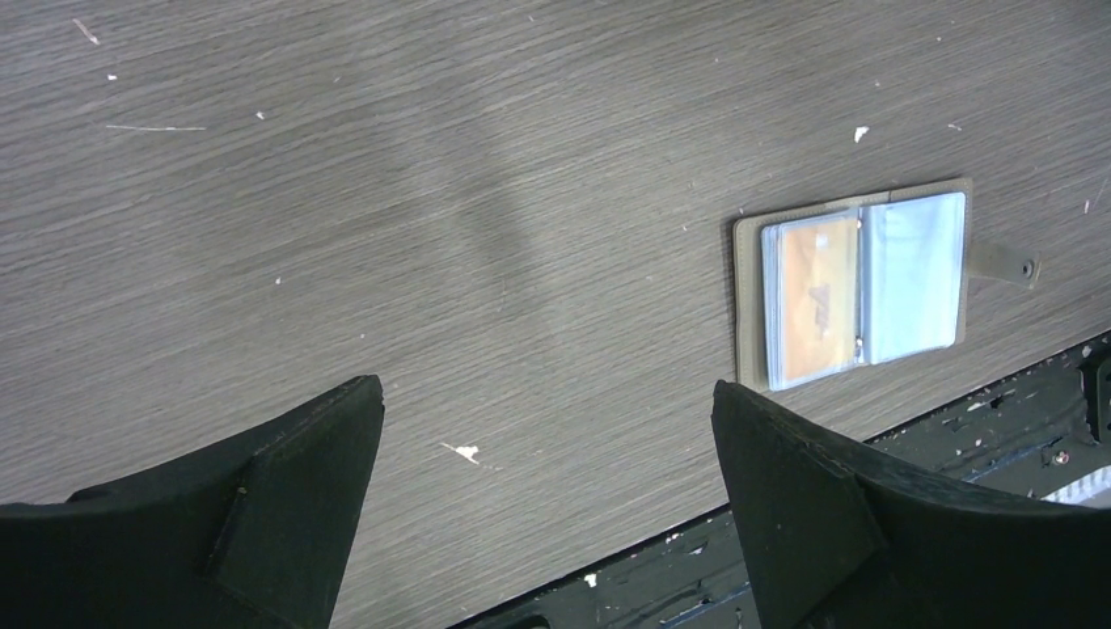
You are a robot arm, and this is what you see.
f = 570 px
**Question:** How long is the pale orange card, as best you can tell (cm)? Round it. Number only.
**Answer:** 9

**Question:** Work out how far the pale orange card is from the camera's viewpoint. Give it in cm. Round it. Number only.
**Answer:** 31

